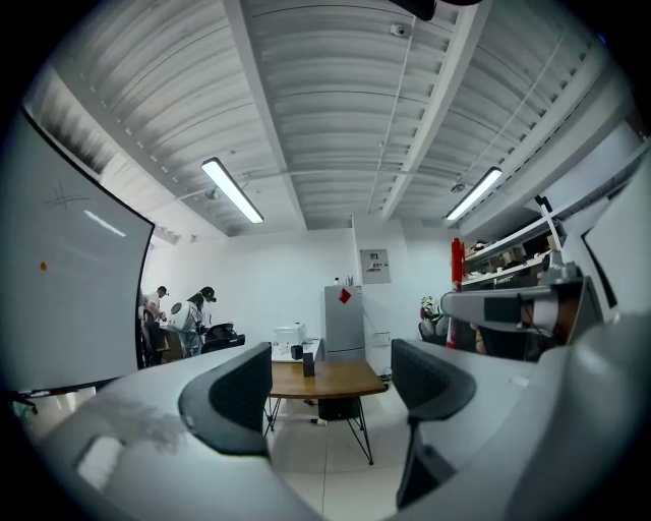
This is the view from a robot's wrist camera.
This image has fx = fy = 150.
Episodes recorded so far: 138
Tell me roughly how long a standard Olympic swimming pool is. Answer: A standard Olympic swimming pool is 50 metres long.
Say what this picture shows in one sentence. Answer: It shows a fisheye view of a white workspace with a wooden-topped table, dark chairs, a whiteboard and a few people in the background.
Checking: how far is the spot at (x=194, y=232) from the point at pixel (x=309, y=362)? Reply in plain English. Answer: Approximately 3.66 m.
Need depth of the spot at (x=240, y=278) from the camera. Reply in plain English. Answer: Maybe 2.53 m.
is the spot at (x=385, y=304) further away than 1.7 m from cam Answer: Yes.
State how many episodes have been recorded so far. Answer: 138 episodes
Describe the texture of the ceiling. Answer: The ceiling is covered in parallel ridges, like corrugated panels.
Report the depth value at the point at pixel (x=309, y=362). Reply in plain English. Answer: Around 0.98 m.
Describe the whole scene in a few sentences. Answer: A wide fisheye view shows a bright white room with a ribbed ceiling and two lit strip lights. A wooden-topped table with dark chairs near it stands in the middle, with a grey fridge-like cabinet against the back wall. A large whiteboard is on the left, a few people are gathered behind it, and cluttered shelves line the right side.
